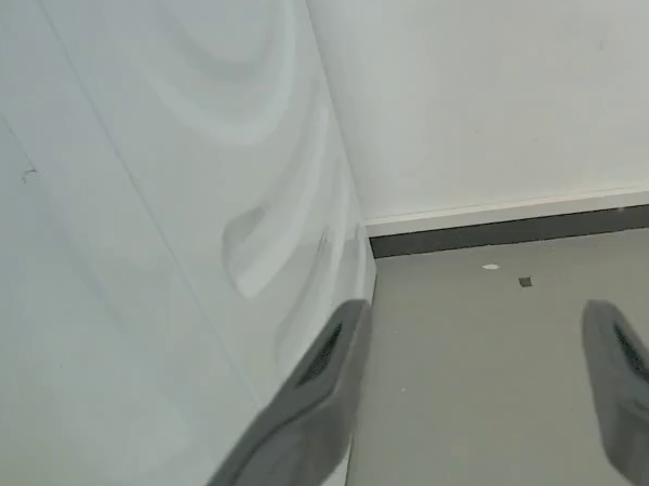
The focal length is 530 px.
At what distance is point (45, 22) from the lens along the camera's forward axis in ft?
0.810

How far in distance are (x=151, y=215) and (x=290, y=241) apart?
0.196 metres

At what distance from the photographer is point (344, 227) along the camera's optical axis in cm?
67.9

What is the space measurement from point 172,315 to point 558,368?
457mm

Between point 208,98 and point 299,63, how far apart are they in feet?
0.783

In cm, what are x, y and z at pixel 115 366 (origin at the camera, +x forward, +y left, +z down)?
(28.5, 9.8, 6.1)

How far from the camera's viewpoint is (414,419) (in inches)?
22.96

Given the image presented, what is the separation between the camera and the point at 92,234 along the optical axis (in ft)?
0.827

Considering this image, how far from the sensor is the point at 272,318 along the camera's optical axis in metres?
0.419

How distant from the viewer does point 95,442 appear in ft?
1.071

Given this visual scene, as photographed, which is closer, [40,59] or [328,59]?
[40,59]

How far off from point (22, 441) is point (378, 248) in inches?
22.57

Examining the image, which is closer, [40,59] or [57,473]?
[40,59]

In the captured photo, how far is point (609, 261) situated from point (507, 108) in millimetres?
262

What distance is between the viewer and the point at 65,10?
0.259 metres

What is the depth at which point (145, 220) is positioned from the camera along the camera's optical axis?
28.9 centimetres

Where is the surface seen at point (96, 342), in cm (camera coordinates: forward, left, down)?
(27.6, 10.3, 4.7)

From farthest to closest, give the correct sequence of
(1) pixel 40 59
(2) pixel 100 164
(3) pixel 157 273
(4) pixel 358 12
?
(4) pixel 358 12 > (3) pixel 157 273 > (2) pixel 100 164 > (1) pixel 40 59

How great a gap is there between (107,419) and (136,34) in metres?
0.201

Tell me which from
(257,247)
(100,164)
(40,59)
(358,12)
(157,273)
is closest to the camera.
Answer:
(40,59)

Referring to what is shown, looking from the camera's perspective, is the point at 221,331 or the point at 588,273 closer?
the point at 221,331

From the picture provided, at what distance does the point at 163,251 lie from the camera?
301 millimetres

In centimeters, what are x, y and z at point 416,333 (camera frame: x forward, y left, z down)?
(69.3, -11.9, 11.9)
